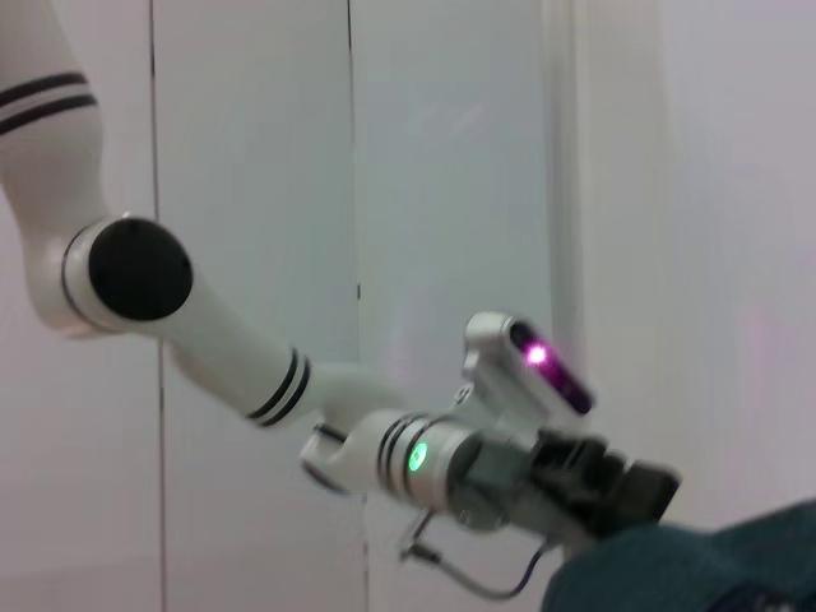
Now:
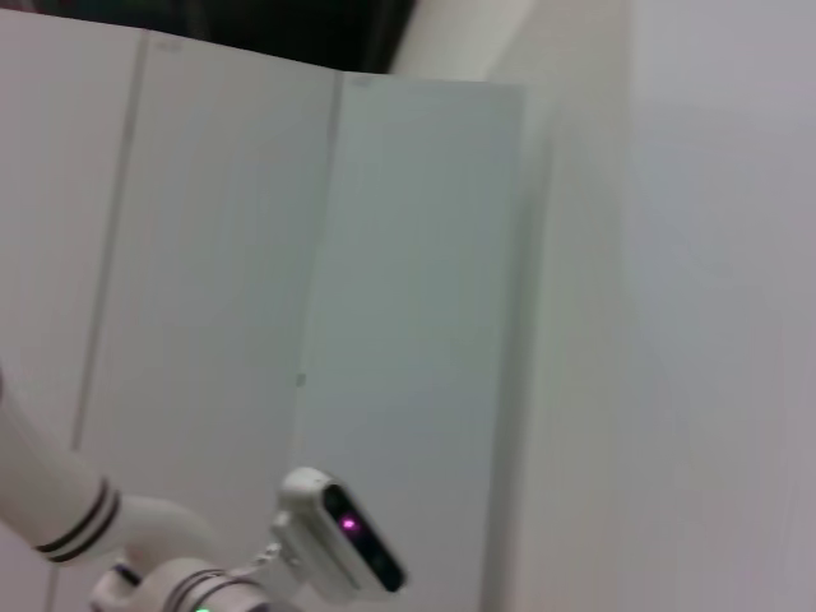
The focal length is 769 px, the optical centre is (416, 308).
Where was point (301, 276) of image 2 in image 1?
[342, 183]
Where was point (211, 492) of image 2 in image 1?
hidden
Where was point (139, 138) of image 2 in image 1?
[161, 73]
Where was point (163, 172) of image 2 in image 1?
[191, 103]
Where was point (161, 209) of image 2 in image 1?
[196, 140]
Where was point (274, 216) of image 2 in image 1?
[305, 128]
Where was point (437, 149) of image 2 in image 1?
[455, 31]
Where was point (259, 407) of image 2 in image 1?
[325, 315]
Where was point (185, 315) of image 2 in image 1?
[239, 239]
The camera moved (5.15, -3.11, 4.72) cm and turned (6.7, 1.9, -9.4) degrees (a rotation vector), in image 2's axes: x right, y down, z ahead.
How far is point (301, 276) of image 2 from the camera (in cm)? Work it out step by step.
Match in image 1: (342, 183)
Lens distortion: small
With the camera's turn undone = (342, 183) rotated by (-6.7, -1.9, 9.4) degrees = (331, 261)
Shift in x = 331 − 301 = 30 px
Pixels from centre = 331 − 416 = -85 px
Depth = (focal length × move right − pixels from centre × move ahead) ÷ shift = (769 × 5.15 − (-85) × 4.72) ÷ 30 = (3960.35 − (-401.2)) ÷ 30 = 4361.55 ÷ 30 = 145.4 cm
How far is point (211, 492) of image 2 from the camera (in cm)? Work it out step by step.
Match in image 1: hidden, so can't triangulate
Depth by eye ≈ 141.3 cm
